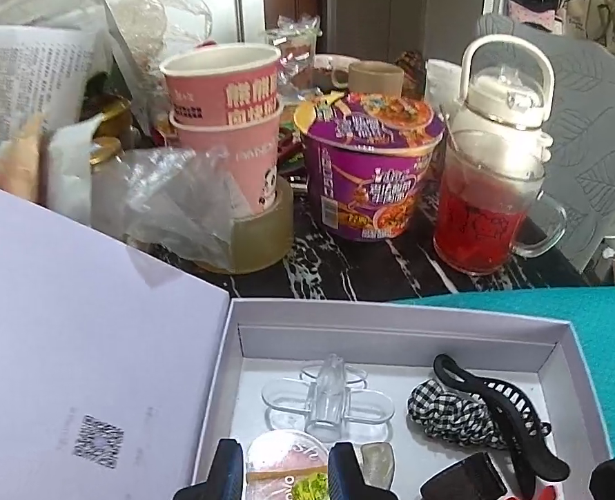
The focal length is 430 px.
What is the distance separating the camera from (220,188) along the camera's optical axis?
0.927 ft

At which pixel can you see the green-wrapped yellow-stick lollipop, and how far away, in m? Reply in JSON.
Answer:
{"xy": [309, 492], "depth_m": 0.178}

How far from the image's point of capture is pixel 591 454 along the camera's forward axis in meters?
0.18

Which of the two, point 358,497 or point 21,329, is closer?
point 358,497

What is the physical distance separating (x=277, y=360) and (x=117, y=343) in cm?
11.8

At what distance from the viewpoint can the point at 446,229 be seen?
0.36 metres

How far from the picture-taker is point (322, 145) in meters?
0.34

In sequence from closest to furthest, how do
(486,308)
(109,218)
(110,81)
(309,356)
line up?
(109,218) < (309,356) < (486,308) < (110,81)

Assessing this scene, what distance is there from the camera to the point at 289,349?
262 mm

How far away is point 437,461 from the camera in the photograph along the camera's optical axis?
0.717 ft

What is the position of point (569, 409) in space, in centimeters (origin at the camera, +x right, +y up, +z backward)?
(16.8, -9.0, -21.6)

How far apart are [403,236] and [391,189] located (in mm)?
66

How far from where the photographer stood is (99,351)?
0.17m

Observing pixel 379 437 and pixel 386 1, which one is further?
pixel 386 1

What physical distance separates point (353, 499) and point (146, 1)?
1.820ft

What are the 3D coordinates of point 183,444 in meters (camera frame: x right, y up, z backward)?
(-0.054, -0.084, -0.166)

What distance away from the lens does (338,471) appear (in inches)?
3.74

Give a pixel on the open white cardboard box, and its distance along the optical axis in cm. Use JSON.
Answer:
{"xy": [584, 401], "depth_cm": 20.3}

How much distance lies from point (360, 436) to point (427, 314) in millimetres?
82
